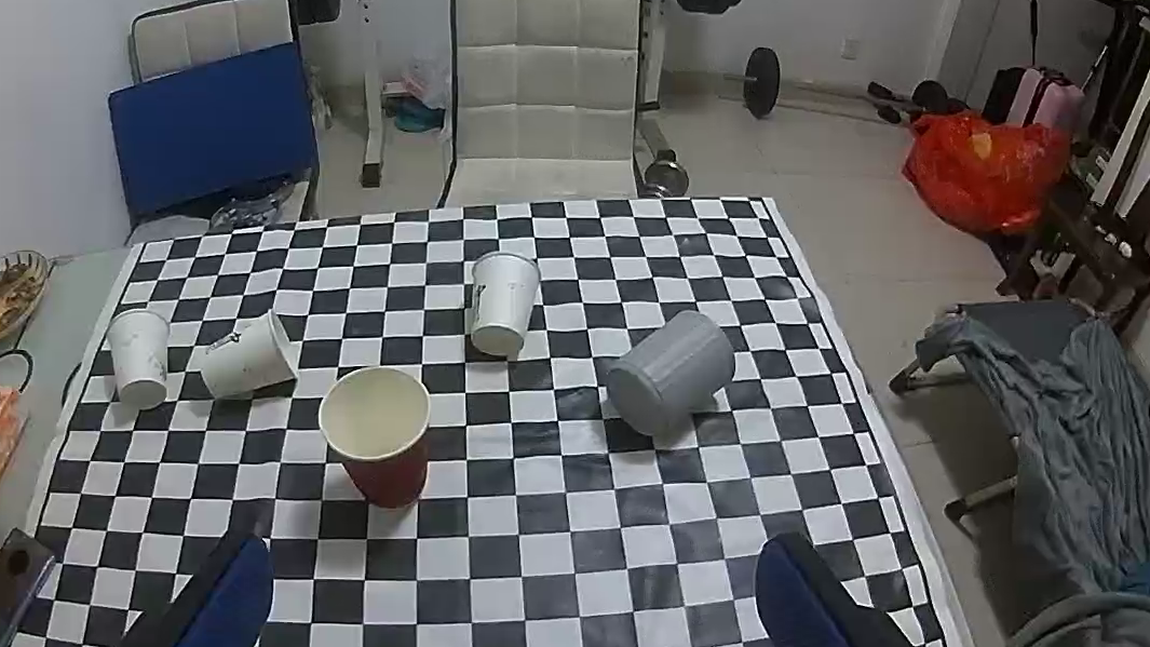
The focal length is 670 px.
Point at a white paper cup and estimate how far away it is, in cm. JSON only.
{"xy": [243, 354], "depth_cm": 62.9}
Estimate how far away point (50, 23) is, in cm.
92.3
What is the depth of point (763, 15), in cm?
238.0
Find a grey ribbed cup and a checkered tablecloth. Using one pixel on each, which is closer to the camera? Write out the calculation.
Grey ribbed cup: at (668, 372), depth ≈ 59.9 cm
Checkered tablecloth: at (517, 594), depth ≈ 53.8 cm
Compare the depths: 53.8 < 59.9
Closer: checkered tablecloth
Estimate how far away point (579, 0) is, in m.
1.259
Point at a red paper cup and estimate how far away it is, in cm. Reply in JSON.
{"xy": [382, 437], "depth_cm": 52.6}
